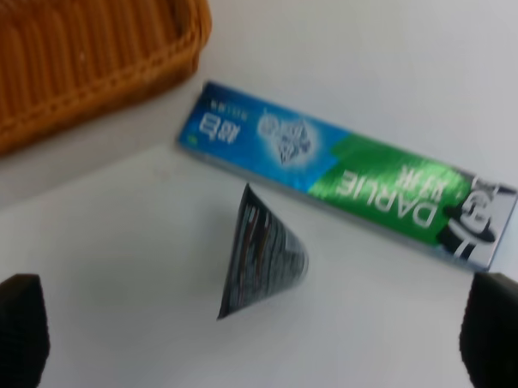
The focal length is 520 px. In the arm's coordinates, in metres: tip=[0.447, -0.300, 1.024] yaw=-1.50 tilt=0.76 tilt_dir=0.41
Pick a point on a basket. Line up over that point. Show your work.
Basket: at (67, 50)
Going straight down, the gripper lands at: (353, 336)
Gap right in the image ≈ -0.237 m
Gap up in the image ≈ 0.251 m
Image right, in the arm's axes = (cos(yaw), sin(yaw)) = (cos(-1.50), sin(-1.50)) = (0.071, -0.997)
Image up, in the arm's axes = (-sin(yaw), cos(yaw)) = (0.997, 0.071)
Move = gap right × image right + gap up × image up = -0.237 × (0.071, -0.997) + 0.251 × (0.997, 0.071) = (0.233, 0.254) m
Goal = tip + move = (0.447, -0.300) + (0.233, 0.254) = (0.680, -0.046) m
Length of the move = √(0.233² + 0.254²) = 0.345 m
Lined up to begin with (within 0.02 m)? 0.345 ≥ 0.02, so no
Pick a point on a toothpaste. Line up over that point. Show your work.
Toothpaste: at (444, 207)
Going straight down, the gripper lands at: (353, 336)
Gap right in the image ≈ 0.067 m
Gap up in the image ≈ 0.078 m
Image right, in the arm's axes = (cos(yaw), sin(yaw)) = (cos(-1.50), sin(-1.50)) = (0.071, -0.997)
Image up, in the arm's axes = (-sin(yaw), cos(yaw)) = (0.997, 0.071)
Move = gap right × image right + gap up × image up = 0.067 × (0.071, -0.997) + 0.078 × (0.997, 0.071) = (0.083, -0.061) m
Goal = tip + move = (0.447, -0.300) + (0.083, -0.061) = (0.530, -0.361) m
Length of the move = √(0.083² + (-0.061)²) = 0.103 m
Lined up to begin with (within 0.02 m)? 0.103 ≥ 0.02, so no
